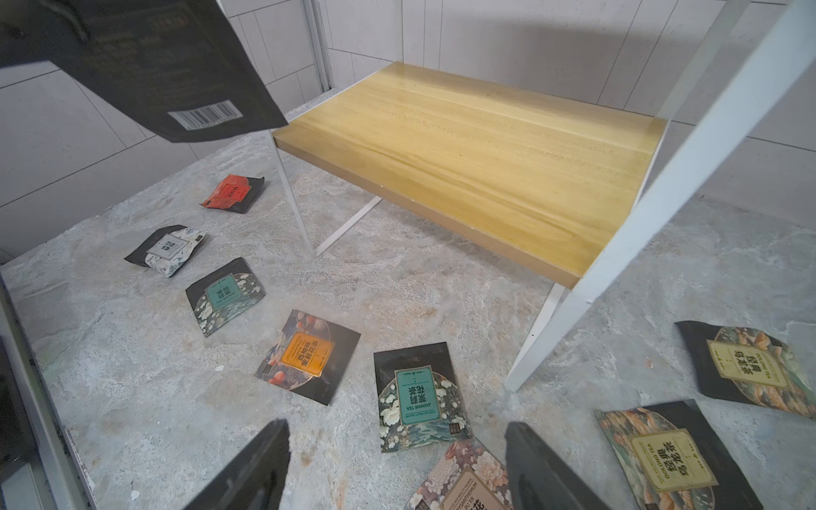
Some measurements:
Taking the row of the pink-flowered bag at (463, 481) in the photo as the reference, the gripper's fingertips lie above it.
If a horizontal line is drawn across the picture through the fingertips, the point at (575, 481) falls below it.
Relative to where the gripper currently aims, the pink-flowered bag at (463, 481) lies 0.055 meters to the right and 0.164 meters down.
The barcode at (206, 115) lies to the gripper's left.
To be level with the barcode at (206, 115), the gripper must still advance 0.144 meters.
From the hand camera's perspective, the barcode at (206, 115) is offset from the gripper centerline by 0.089 meters up.
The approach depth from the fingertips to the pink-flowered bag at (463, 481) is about 0.077 meters.
